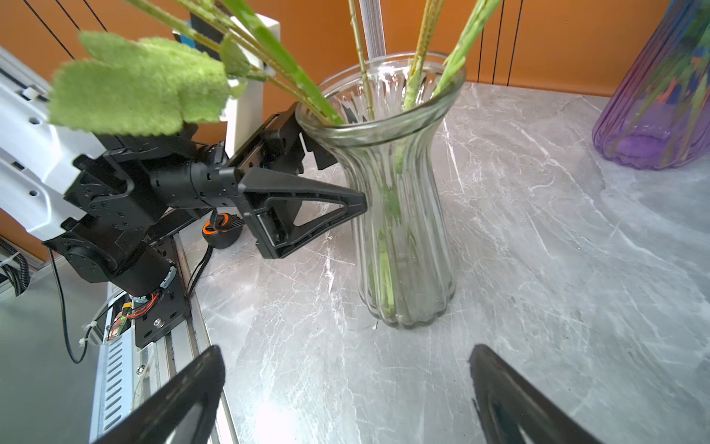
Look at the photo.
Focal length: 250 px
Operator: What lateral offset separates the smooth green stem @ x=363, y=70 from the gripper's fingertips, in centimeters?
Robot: Roughly 1.5 cm right for the smooth green stem @ x=363, y=70.
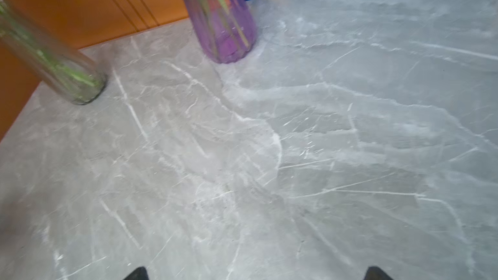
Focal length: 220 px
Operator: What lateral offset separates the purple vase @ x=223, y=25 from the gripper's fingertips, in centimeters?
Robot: Roughly 4.9 cm left for the purple vase @ x=223, y=25.
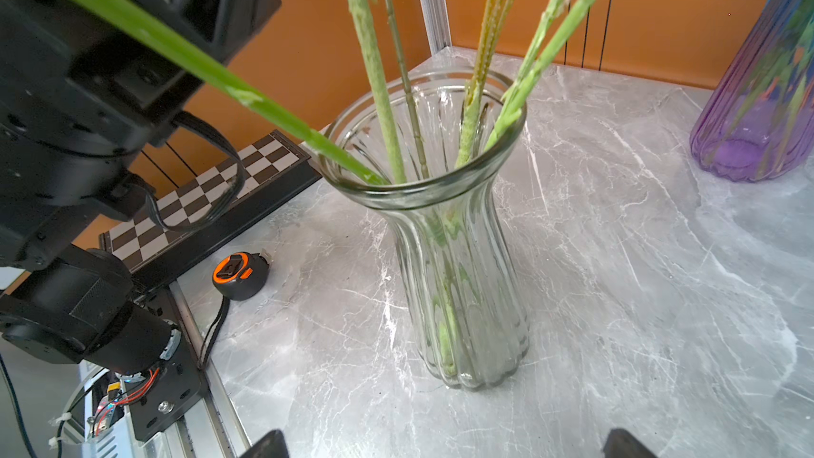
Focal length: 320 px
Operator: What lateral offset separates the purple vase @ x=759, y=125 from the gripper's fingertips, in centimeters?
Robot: Roughly 32.6 cm right for the purple vase @ x=759, y=125.
